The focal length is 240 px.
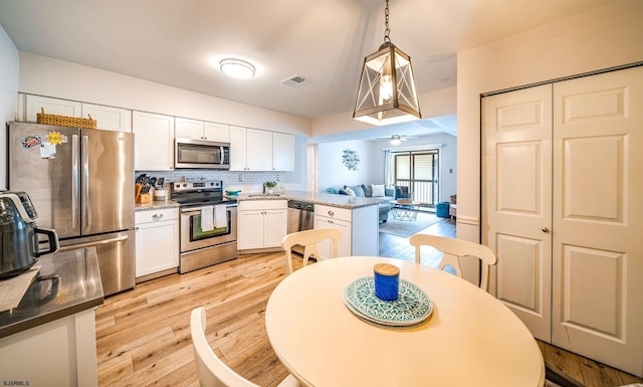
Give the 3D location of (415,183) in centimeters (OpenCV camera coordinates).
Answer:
(337, -36, 857)

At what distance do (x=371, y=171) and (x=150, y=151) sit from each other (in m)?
7.54

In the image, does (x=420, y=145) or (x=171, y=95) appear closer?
(x=171, y=95)

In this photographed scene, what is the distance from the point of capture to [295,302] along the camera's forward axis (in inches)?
41.1

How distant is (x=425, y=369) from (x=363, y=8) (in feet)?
6.82

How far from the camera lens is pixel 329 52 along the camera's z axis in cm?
230

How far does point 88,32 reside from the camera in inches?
80.4

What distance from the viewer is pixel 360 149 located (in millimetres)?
8773

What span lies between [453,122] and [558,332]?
283 centimetres

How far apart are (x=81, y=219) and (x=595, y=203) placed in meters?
4.28

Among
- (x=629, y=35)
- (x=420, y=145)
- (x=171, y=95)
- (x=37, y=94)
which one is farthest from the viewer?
(x=420, y=145)

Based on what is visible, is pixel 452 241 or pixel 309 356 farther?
pixel 452 241

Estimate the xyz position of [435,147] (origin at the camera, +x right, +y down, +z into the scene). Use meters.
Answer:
(3.74, -1.52, 7.84)

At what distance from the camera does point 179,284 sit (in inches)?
108

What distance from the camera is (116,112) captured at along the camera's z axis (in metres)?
2.85

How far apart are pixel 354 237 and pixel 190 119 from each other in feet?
9.31

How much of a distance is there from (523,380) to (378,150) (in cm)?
912

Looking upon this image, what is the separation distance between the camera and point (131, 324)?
2.05 m

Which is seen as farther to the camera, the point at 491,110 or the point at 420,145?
the point at 420,145

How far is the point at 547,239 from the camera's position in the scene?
1.84 metres

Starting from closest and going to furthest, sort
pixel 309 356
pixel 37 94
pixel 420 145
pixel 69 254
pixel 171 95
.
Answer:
1. pixel 309 356
2. pixel 69 254
3. pixel 37 94
4. pixel 171 95
5. pixel 420 145

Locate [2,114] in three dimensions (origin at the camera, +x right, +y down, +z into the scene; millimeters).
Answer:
(-2674, -665, 2002)

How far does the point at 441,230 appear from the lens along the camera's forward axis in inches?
227
